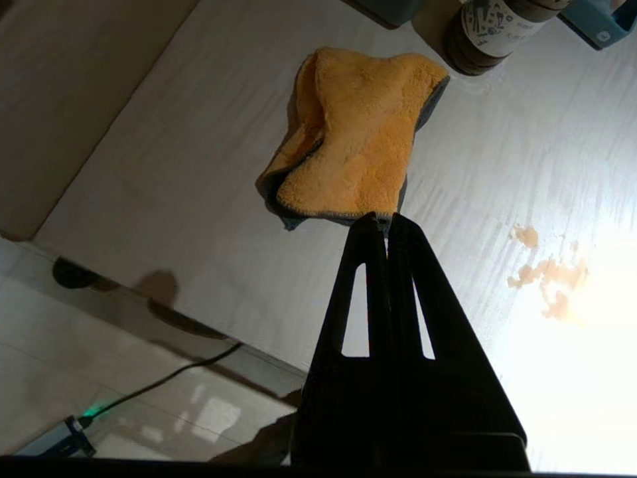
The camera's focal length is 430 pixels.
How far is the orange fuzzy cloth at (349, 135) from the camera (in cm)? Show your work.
Actual span: about 13.6 cm
Edges: (319, 216), (379, 58)
Apparent span = sqrt((379 - 319)^2 + (216 - 58)^2) = 169 px
Distance = focal length * actual span / apparent span = 430 * 13.6 / 169 = 34.6 cm
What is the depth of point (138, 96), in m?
0.34
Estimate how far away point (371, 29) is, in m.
0.41
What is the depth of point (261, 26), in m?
0.38
